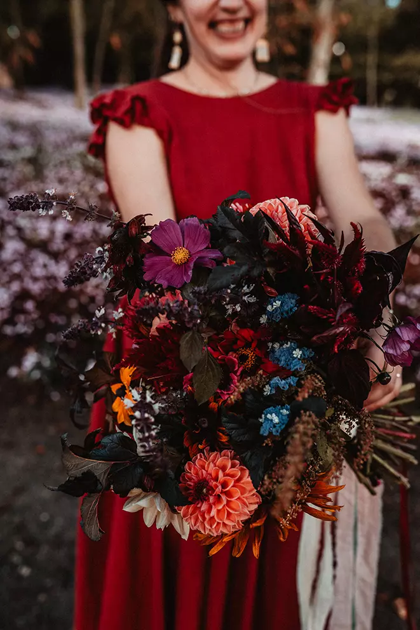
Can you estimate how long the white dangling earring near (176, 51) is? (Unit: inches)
3

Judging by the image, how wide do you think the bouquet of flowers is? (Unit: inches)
16

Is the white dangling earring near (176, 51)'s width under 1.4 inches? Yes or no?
Yes

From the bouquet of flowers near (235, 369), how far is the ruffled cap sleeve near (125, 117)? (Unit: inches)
18

